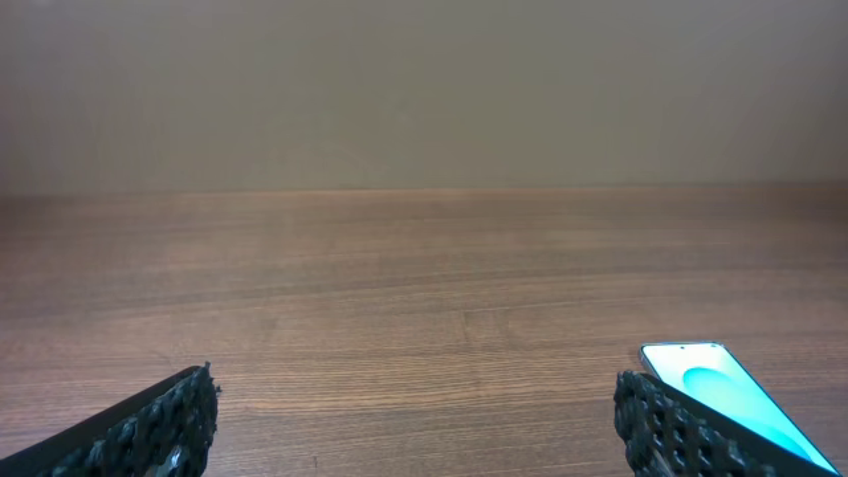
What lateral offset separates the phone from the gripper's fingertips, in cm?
right: 20.6 centimeters

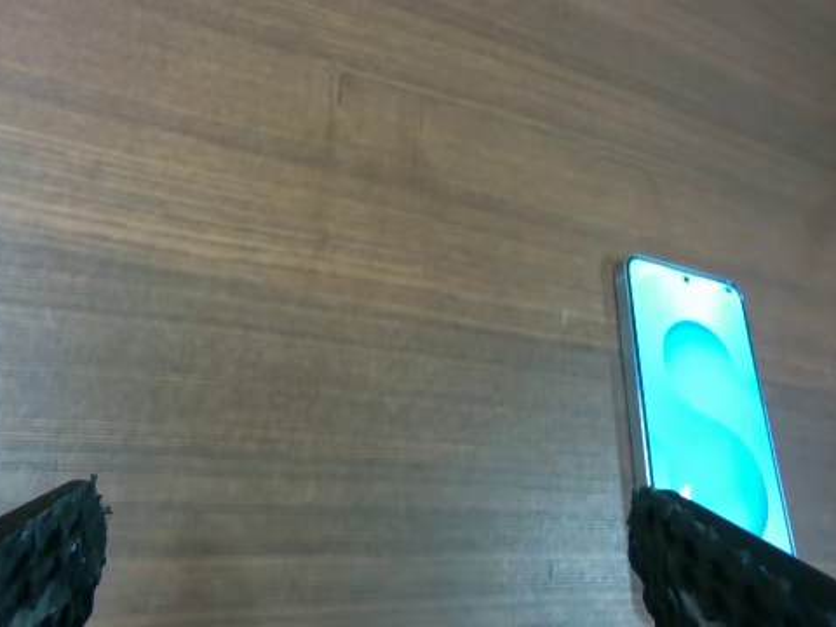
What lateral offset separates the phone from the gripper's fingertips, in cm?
right: 13.0 centimeters

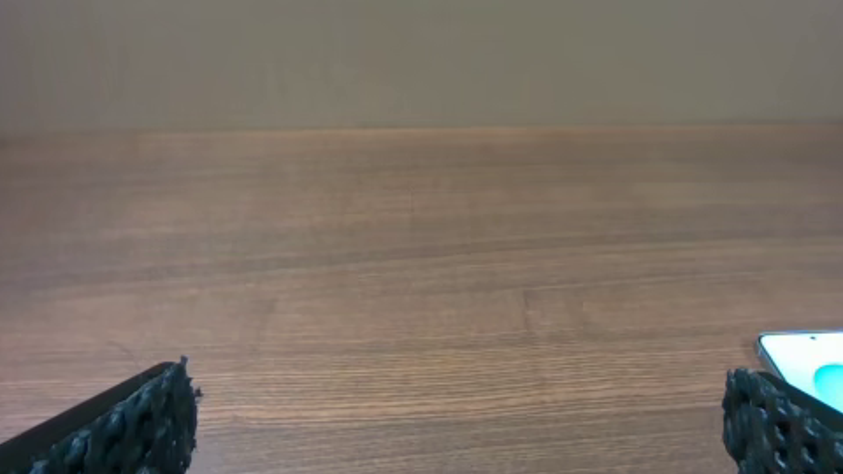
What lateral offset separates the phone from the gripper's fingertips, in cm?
right: 20.6 centimeters

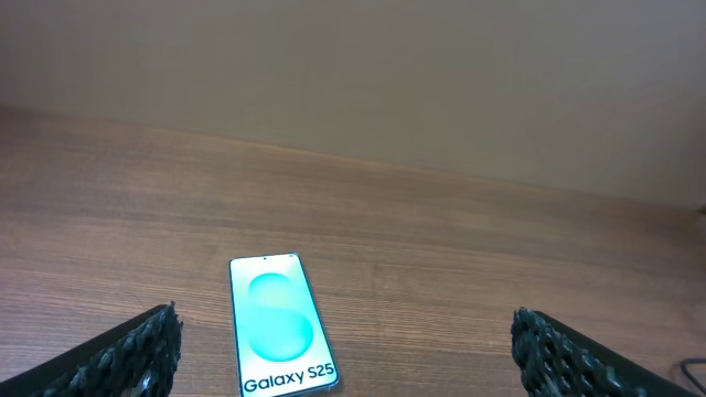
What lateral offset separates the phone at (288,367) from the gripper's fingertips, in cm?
left: 4.7 centimeters

